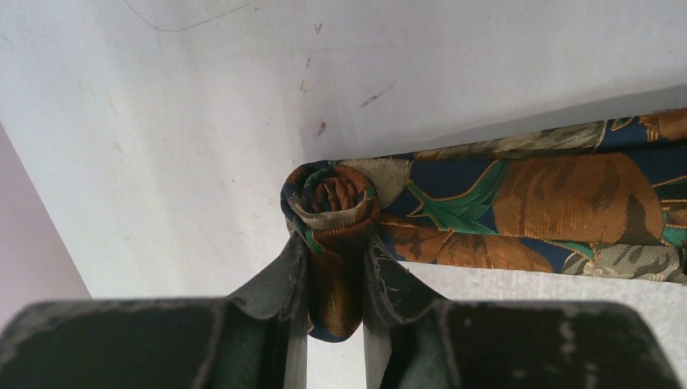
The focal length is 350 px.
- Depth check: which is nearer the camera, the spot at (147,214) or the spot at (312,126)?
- the spot at (312,126)
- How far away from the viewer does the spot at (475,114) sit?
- approx. 5.4 inches
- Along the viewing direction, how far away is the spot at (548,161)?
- approx. 4.8 inches
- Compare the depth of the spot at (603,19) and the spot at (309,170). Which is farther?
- the spot at (309,170)
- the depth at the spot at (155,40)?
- approx. 7.8 inches
